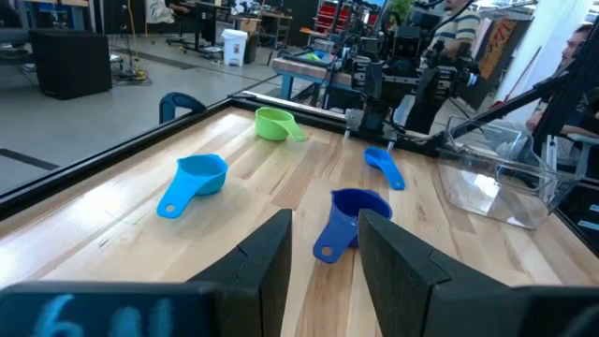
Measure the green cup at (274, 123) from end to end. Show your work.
Real span ≈ 8.8 cm
Edges: (256, 123), (298, 125)
Span in the image = √((298 - 256)² + (125 - 123)²) = 42 px
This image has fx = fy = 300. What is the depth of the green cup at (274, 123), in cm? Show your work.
Distance from the camera = focal length × real span / span in the image = 300 × 8.8 / 42 = 62.9 cm
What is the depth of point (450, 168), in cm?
53.7
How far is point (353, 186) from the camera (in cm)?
52.0
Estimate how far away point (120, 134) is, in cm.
241.1
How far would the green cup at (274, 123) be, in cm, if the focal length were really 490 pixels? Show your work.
Distance from the camera = focal length × real span / span in the image = 490 × 8.8 / 42 = 102.7 cm
